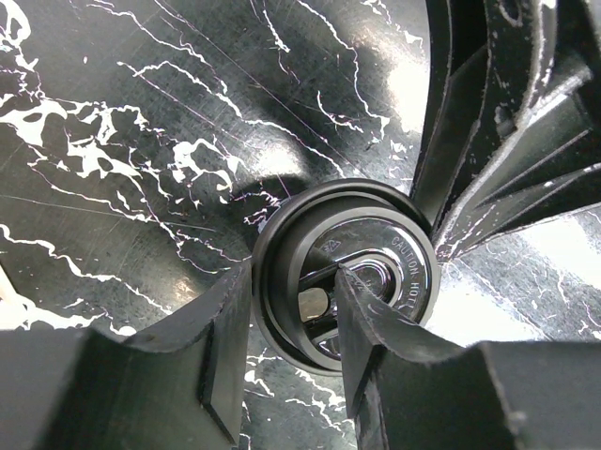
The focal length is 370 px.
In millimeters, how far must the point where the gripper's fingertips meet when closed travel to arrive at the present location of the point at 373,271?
31

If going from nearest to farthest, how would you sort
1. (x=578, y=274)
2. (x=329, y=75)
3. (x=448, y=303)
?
(x=329, y=75), (x=448, y=303), (x=578, y=274)

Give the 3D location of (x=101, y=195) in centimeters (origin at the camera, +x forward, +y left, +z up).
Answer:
(21.6, 11.9, 2.0)

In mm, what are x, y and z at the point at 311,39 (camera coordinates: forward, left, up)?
(231, -6, 120)

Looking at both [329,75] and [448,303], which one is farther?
[448,303]

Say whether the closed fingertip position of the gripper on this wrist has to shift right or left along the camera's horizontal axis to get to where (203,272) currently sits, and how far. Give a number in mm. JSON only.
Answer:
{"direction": "left", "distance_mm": 62}

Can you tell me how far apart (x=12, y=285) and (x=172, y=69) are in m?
0.157

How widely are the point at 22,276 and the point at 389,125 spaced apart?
0.817 ft

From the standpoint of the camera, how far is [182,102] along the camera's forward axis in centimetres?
21.9

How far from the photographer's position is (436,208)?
0.174 meters

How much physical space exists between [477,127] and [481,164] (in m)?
0.012

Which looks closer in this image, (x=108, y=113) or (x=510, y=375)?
(x=510, y=375)

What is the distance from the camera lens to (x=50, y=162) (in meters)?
0.207

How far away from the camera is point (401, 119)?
0.834 feet

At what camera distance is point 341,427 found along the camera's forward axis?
0.282 meters

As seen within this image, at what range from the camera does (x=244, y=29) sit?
22.1 cm

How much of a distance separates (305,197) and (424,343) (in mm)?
88

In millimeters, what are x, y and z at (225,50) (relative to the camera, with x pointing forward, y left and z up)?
(220, 46, 108)

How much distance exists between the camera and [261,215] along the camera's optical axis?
241 mm

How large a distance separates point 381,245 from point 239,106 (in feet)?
0.441

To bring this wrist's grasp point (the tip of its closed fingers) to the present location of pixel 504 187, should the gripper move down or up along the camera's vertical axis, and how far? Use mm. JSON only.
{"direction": "up", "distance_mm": 34}

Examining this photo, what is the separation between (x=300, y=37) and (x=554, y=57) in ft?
0.594

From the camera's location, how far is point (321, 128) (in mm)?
242

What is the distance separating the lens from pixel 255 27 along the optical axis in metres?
0.222

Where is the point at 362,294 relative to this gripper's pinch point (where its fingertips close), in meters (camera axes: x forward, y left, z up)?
(-0.042, -0.020, 0.000)

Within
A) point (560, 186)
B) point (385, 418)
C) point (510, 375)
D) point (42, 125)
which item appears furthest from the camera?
point (42, 125)
